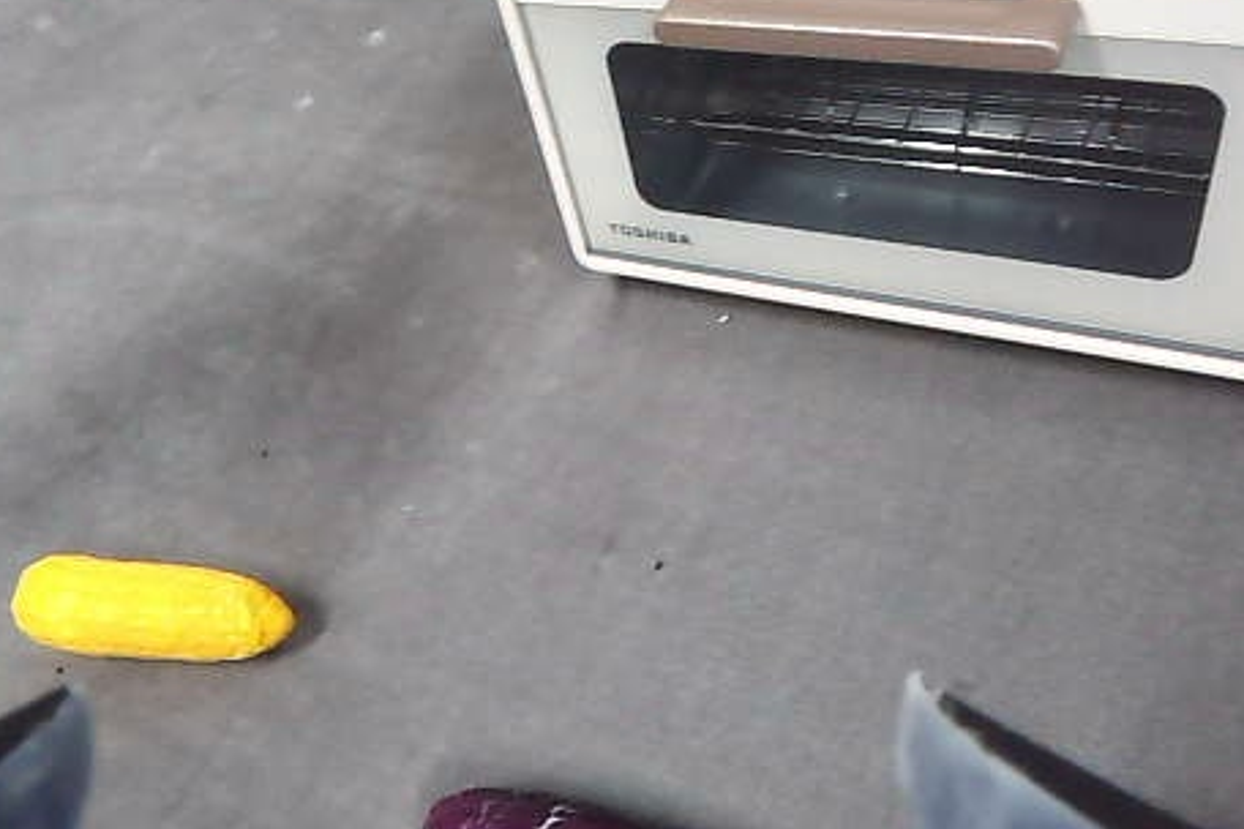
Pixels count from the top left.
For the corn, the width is 4.1 cm.
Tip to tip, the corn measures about 12.5 cm.
